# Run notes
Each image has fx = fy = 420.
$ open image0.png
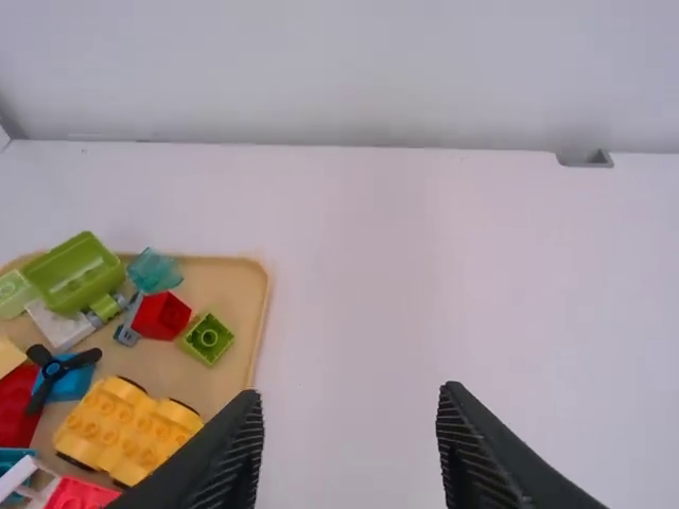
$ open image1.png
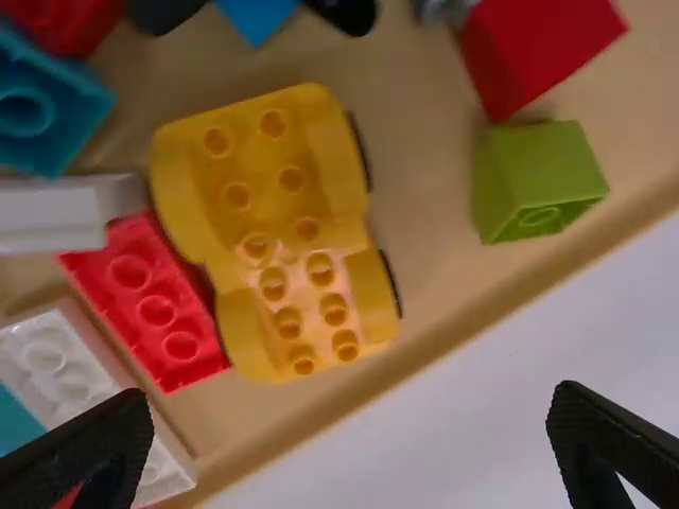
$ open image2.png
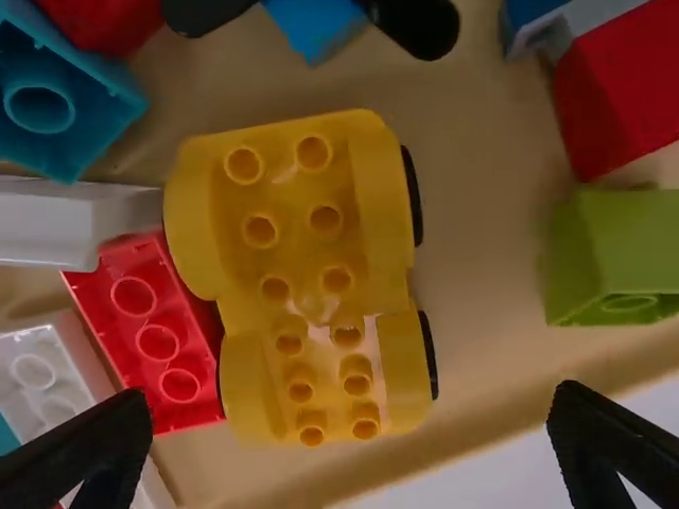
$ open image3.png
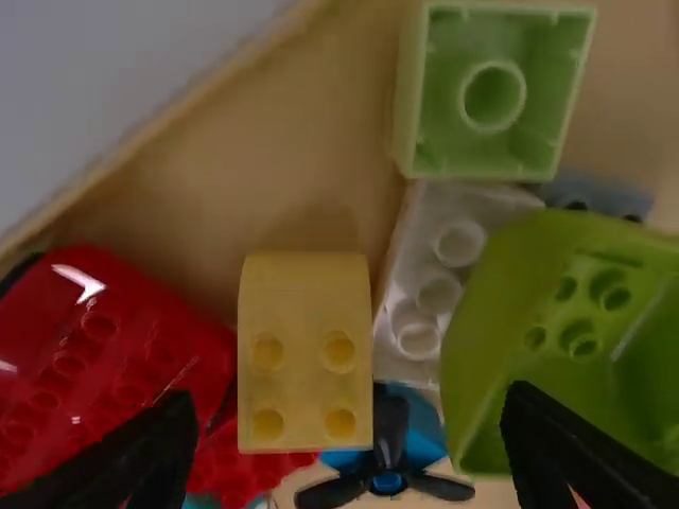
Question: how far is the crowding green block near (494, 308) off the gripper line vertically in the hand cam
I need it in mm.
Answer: up 18 millimetres

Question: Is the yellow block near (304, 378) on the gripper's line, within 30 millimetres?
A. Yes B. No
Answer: A. Yes

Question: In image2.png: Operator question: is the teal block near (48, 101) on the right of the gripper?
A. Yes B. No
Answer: B. No

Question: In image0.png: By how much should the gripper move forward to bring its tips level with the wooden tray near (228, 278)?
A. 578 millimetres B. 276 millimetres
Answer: B. 276 millimetres

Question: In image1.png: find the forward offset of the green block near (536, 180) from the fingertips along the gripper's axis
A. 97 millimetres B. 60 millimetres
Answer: B. 60 millimetres

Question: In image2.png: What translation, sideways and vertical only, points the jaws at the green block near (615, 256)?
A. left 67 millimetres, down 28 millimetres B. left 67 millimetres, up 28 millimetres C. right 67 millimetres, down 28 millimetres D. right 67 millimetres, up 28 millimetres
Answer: D. right 67 millimetres, up 28 millimetres

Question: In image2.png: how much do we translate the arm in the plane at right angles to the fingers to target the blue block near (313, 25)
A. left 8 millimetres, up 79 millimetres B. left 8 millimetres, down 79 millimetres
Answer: A. left 8 millimetres, up 79 millimetres

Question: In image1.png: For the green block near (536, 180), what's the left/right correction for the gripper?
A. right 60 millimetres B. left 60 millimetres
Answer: A. right 60 millimetres

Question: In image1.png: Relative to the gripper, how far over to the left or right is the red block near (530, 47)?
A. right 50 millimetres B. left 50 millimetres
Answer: A. right 50 millimetres

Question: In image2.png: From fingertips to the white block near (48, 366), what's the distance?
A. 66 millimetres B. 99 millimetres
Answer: B. 99 millimetres

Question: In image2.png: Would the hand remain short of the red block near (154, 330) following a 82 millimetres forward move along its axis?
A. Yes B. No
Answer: B. No

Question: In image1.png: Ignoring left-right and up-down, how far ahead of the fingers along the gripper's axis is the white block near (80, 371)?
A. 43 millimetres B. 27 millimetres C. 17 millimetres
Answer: A. 43 millimetres

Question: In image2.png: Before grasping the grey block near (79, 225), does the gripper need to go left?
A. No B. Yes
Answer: B. Yes

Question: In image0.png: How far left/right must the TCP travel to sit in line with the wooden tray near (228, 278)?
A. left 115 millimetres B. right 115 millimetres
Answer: A. left 115 millimetres

